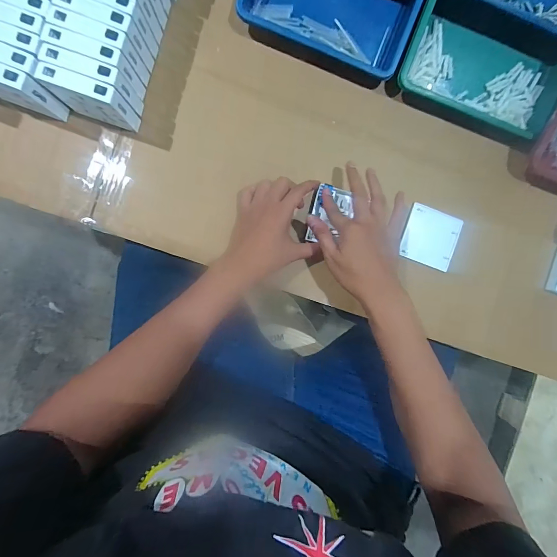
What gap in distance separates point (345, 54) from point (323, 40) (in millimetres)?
38

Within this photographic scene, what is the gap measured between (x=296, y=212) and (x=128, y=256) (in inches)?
10.99

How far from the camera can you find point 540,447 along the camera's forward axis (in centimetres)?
122.9

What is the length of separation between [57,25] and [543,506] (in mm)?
2016

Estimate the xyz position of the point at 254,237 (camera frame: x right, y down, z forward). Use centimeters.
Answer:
(-3.0, -5.3, 40.9)

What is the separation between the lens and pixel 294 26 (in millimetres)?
442

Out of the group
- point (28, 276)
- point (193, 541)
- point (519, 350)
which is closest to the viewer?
point (193, 541)

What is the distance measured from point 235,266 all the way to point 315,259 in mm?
136

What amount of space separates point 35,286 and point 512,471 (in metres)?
1.981

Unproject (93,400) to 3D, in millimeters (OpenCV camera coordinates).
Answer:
(-181, 119, 329)

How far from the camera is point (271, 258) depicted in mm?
419

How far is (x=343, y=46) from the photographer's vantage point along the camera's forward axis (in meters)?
0.441

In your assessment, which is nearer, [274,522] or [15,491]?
[274,522]

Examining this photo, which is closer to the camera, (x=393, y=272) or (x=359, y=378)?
(x=393, y=272)

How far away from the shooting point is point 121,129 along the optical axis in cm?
45.3

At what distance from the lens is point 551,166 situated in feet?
1.526

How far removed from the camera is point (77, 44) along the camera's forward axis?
1.197ft

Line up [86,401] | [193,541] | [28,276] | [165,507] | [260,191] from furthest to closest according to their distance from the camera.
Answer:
[28,276]
[260,191]
[86,401]
[165,507]
[193,541]

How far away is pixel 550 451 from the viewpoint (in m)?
1.224

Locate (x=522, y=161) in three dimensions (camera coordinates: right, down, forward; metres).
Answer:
(0.383, -0.183, 0.463)

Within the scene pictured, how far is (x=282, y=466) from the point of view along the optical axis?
0.315 meters

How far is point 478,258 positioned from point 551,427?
120.3cm

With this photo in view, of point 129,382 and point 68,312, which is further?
point 68,312
